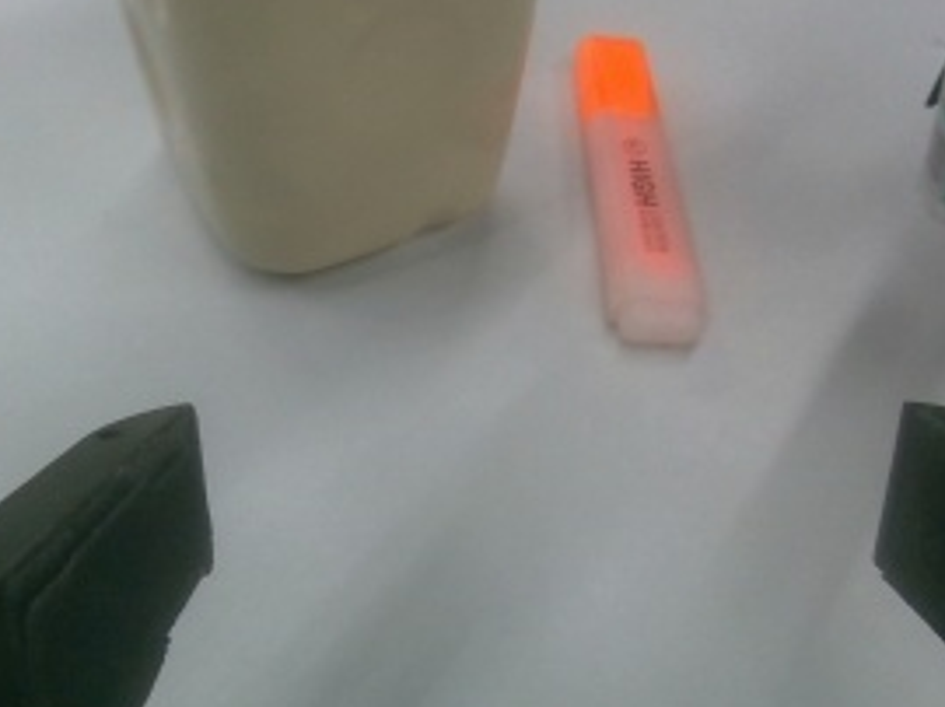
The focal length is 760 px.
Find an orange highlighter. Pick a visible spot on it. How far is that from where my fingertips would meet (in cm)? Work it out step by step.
Where the fingertips would meet: at (534, 439), depth: about 11.4 cm
Orange highlighter: at (652, 274), depth: about 19.7 cm
Ahead = object depth - fingertip depth = 19.7 - 11.4 = 8.3 cm
Right of the fingertips: about 3.8 cm
Down from the fingertips: about -3.7 cm
Total distance = sqrt(ahead^2 + right^2 + down^2) = sqrt(8.3^2 + 3.8^2 + (-3.7)^2) = 9.8 cm
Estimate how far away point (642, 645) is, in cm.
16.1
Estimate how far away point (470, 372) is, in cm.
19.2
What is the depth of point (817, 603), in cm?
17.0
